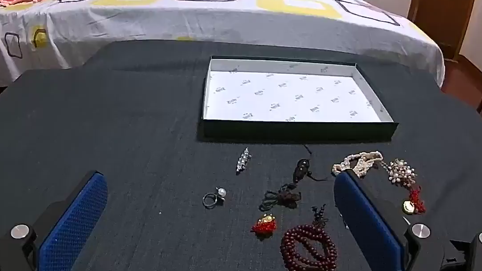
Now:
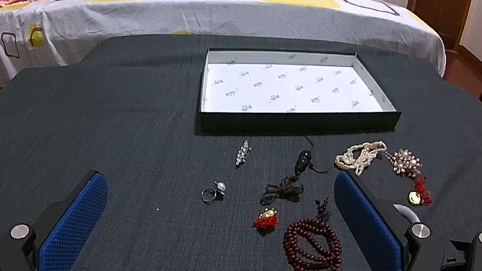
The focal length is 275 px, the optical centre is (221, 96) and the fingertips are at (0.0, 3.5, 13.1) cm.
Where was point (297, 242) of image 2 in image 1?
[294, 247]
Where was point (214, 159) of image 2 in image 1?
[215, 165]
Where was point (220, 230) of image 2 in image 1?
[220, 234]
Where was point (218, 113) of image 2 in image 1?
[219, 121]
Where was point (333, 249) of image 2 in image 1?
[328, 254]
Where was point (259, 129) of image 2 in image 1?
[260, 137]
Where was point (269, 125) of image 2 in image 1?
[269, 133]
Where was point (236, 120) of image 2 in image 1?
[237, 127]
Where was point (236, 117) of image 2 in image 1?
[237, 124]
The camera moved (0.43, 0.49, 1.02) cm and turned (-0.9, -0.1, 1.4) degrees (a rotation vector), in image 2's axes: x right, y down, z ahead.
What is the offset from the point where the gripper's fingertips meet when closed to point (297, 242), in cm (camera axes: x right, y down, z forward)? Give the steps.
In image 1: (294, 247)
Lens distortion: too large to triangulate
Estimated depth ≈ 25.0 cm
Right of the camera ≈ 8.0 cm
Down from the camera ≈ 15.3 cm
From the fingertips = (right, down, depth) - fingertips = (8.0, 15.3, 25.0) - (0.0, 3.5, 13.1) = (8.0, 11.8, 11.9) cm
If I closed now, would that point be between the fingertips? no
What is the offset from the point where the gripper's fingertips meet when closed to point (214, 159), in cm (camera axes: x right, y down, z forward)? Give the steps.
In image 1: (215, 165)
Lens distortion: small
Without the rotation = (215, 165) rotated by (0.9, 0.1, -1.4) degrees = (217, 161)
Parallax in x = 217 - 214 = 3 px, too small to triangulate
Estimated depth ≈ 35.0 cm
Right of the camera ≈ -0.9 cm
Down from the camera ≈ 8.2 cm
From the fingertips = (right, down, depth) - fingertips = (-0.9, 8.2, 35.0) - (0.0, 3.5, 13.1) = (-0.9, 4.7, 21.9) cm
If I closed now, would that point be between the fingertips? no
